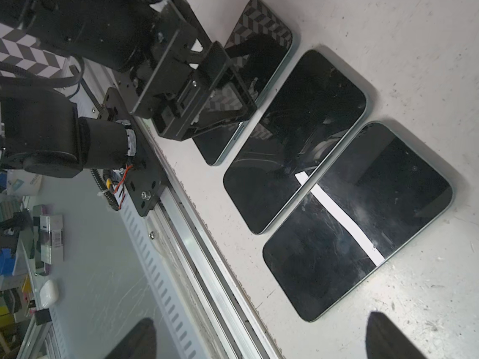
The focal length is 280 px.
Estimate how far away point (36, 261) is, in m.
0.66
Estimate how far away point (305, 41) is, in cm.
23.6
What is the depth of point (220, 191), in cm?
29.6
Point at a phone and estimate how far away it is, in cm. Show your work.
Location: (316, 107)
Endpoints: (233, 201), (342, 74)
Span in the image = √((342 - 233)² + (201 - 74)²) = 167 px
True span ≈ 14.2 cm
Depth = focal length · true span / span in the image = 280 · 14.2 / 167 = 23.8 cm
